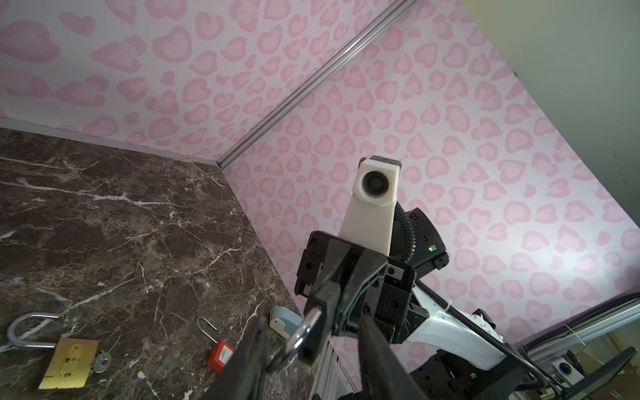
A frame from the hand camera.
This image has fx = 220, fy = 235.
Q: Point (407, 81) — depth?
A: 72.8 cm
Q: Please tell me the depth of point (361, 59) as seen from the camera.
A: 75.7 cm
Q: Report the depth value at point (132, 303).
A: 35.8 cm
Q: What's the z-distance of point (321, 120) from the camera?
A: 79.9 cm
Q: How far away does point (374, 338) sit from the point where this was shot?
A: 7.7 cm
